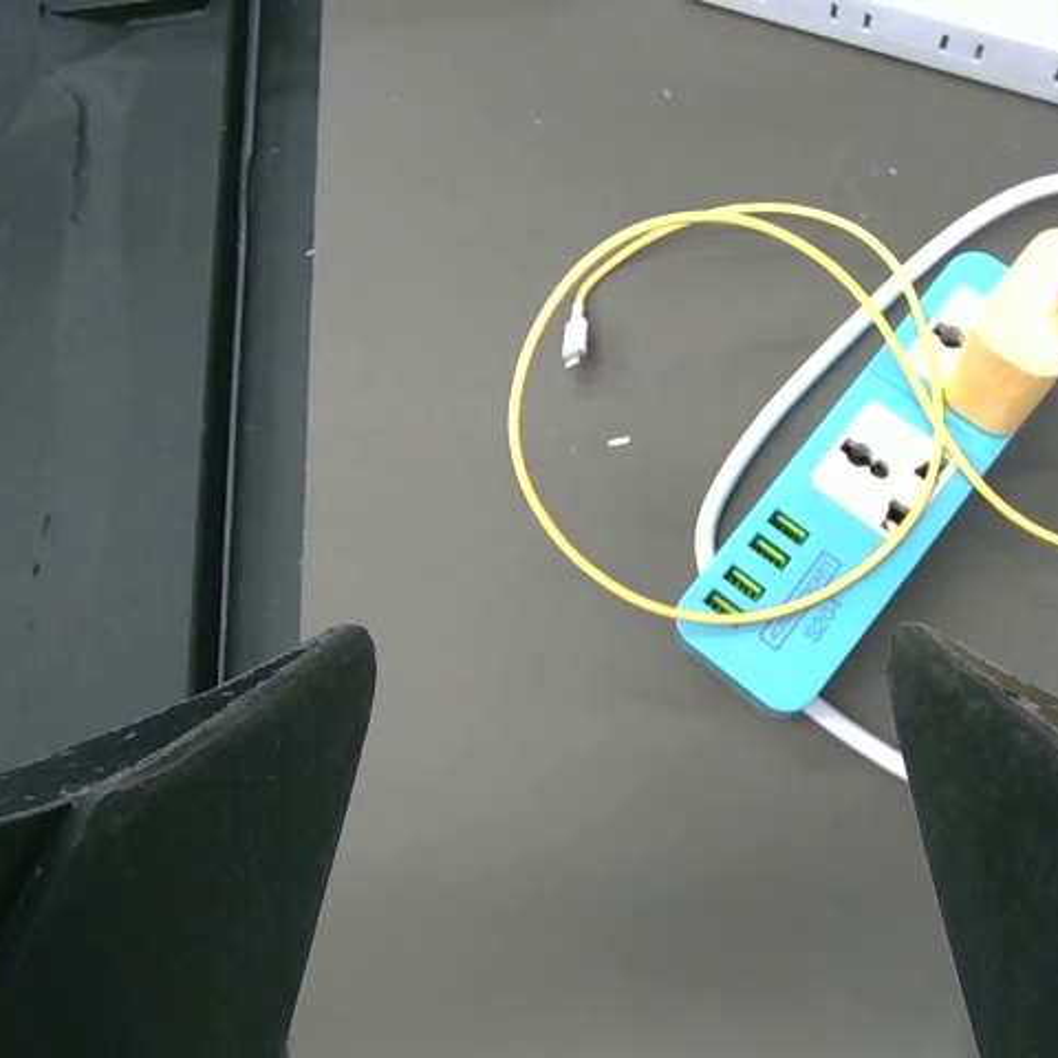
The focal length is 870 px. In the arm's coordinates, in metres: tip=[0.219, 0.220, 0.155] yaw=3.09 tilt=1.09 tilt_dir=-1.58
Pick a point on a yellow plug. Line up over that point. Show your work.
Yellow plug: at (1043, 314)
Going straight down, the gripper lands at: (668, 689)
Error right in the image ≈ 0.101 m
Error up in the image ≈ 0.093 m
Image right, in the arm's axes = (cos(yaw), sin(yaw)) = (cos(3.09), sin(3.09)) = (-0.999, 0.052)
Image up, in the arm's axes = (-sin(yaw), cos(yaw)) = (-0.052, -0.999)
Move = error right * image right + error up * image up = 0.101 * (-0.999, 0.052) + 0.093 * (-0.052, -0.999) = (-0.106, -0.088) m
Target = tip + move = (0.219, 0.220) + (-0.106, -0.088) = (0.113, 0.132) m
Length of the move = sqrt((-0.106)^2 + (-0.088)^2) = 0.138 m
Lined up before the move (within 0.02 m)? 0.138 >= 0.02, so no
